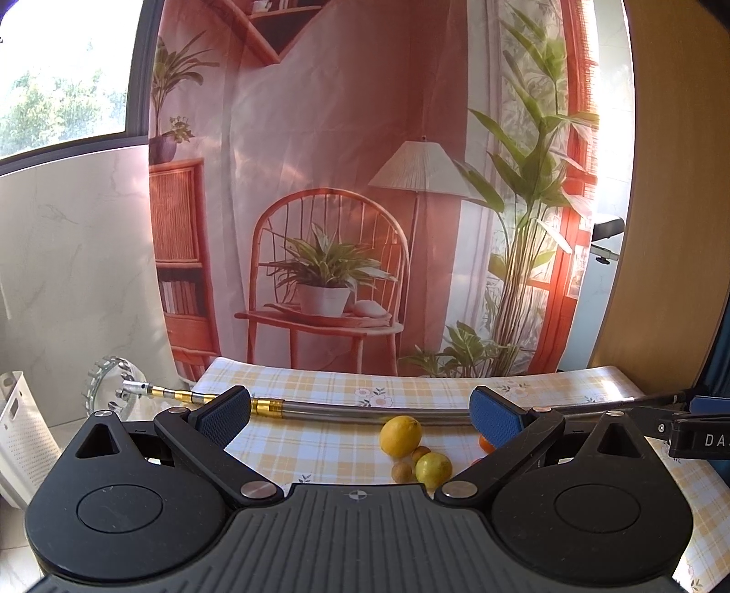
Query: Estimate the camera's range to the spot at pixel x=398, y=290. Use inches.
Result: 34.6 in
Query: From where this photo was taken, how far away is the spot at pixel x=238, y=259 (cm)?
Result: 87.0 cm
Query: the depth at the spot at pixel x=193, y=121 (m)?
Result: 0.725 m
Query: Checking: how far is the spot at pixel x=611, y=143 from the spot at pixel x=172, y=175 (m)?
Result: 1.210 m
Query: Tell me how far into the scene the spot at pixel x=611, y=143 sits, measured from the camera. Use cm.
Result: 66.2 cm
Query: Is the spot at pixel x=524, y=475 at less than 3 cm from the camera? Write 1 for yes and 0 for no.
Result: 0
